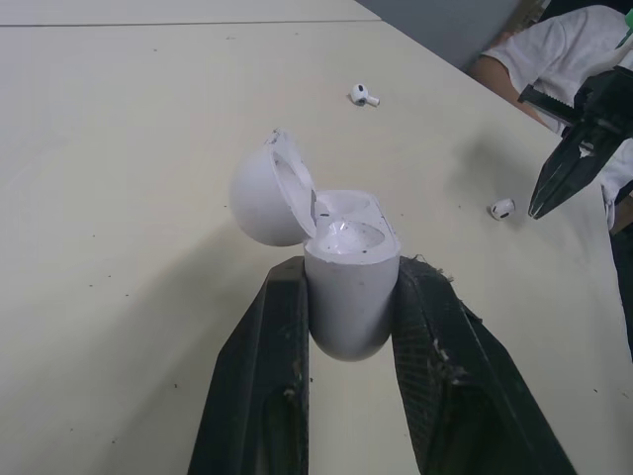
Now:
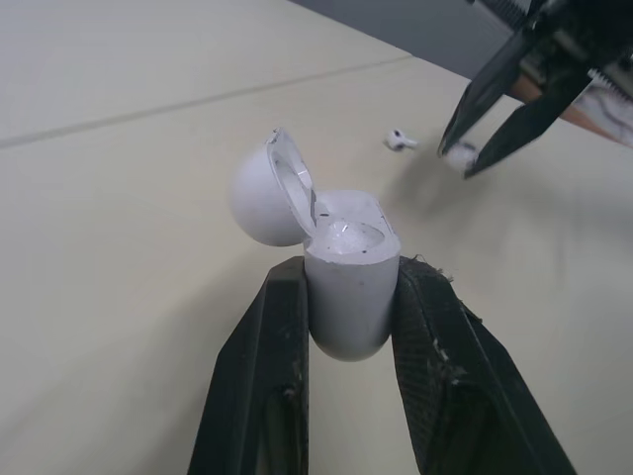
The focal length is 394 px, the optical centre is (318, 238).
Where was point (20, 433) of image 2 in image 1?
out of view
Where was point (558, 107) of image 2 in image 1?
moved
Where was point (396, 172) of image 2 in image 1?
[356, 124]
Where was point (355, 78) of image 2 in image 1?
[323, 31]
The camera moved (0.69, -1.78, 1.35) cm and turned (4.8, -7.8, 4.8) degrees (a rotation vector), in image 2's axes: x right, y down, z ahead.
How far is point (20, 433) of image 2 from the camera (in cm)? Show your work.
Same point in image 1: out of view, so can't triangulate
Depth by eye ≈ 11.4 cm
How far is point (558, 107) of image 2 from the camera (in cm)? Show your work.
Same point in image 1: it moved, so can't triangulate
Depth by eye ≈ 17.8 cm
